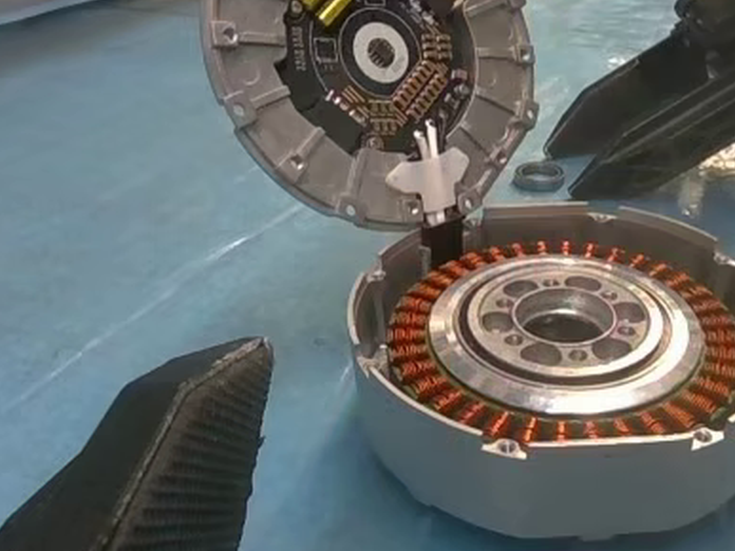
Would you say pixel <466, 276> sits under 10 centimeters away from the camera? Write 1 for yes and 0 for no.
0

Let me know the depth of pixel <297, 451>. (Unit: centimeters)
about 17.5 centimeters

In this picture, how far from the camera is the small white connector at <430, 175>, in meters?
about 0.191 meters

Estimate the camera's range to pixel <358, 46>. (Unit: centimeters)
about 19.2 centimeters

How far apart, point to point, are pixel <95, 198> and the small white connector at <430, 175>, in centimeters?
about 17.1 centimeters

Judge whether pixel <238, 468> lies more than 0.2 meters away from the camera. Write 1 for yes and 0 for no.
0

